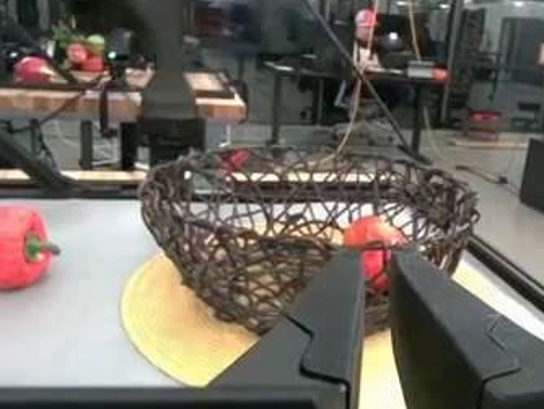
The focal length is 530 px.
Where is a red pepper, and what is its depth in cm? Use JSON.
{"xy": [4, 253], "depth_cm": 46.4}
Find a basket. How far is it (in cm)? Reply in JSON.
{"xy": [250, 209], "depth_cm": 68.1}
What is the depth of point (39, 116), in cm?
154.5
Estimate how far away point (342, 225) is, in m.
0.687
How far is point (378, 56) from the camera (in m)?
4.318
